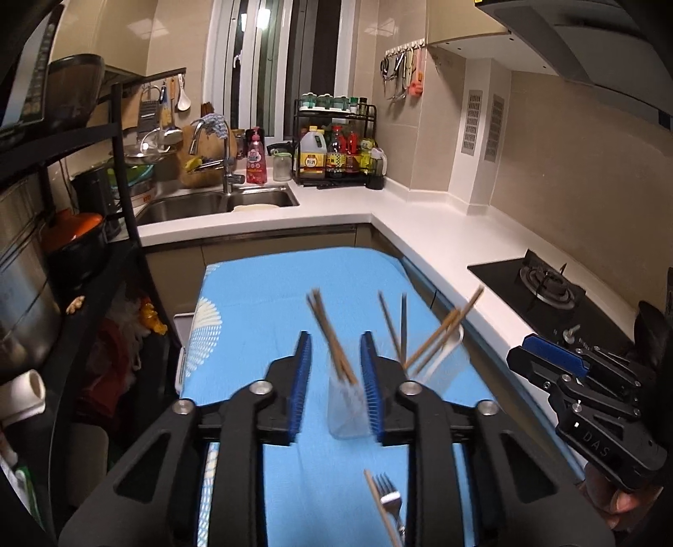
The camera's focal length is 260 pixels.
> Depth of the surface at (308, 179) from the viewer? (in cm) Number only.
112.3
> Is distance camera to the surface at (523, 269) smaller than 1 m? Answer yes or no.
Yes
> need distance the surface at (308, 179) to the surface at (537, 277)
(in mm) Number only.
989
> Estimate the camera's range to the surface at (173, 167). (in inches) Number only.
39.1
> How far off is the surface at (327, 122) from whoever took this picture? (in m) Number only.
1.112
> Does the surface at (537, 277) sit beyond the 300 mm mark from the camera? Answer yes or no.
Yes
